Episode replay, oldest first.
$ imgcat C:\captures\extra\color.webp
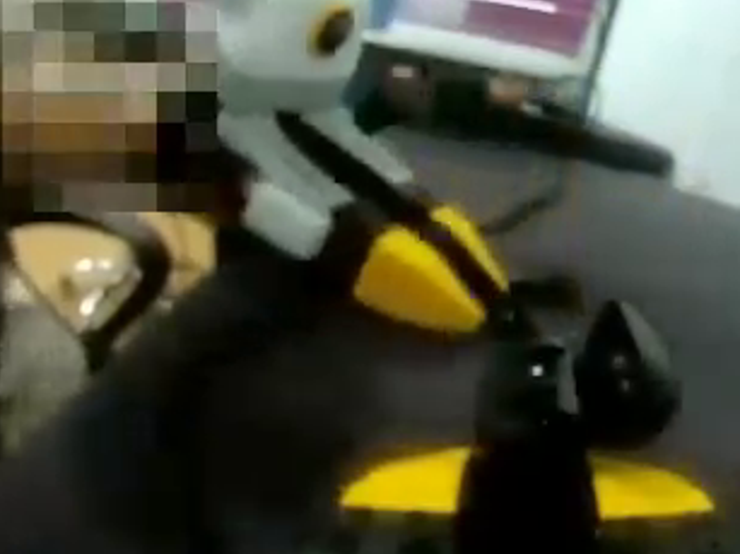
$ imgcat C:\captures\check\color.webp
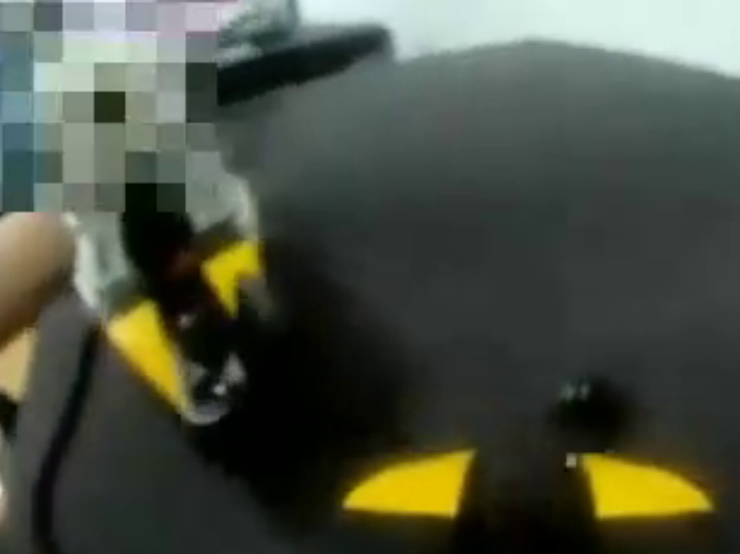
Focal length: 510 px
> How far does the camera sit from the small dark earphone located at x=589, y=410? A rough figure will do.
Approximately 6in.
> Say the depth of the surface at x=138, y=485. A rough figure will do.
6in.
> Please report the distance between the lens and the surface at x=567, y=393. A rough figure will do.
6in.
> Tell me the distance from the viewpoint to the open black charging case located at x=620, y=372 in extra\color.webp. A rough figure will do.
Somewhere near 4in.
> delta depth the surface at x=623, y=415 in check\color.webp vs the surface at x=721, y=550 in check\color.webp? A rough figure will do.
The surface at x=623, y=415 in check\color.webp is farther by 3in.
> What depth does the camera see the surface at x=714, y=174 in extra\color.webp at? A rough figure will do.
It's about 40in away.
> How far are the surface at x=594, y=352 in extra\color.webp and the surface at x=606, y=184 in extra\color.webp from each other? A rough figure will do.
Roughly 21in.
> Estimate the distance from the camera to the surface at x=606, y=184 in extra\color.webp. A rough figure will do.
It's about 23in away.
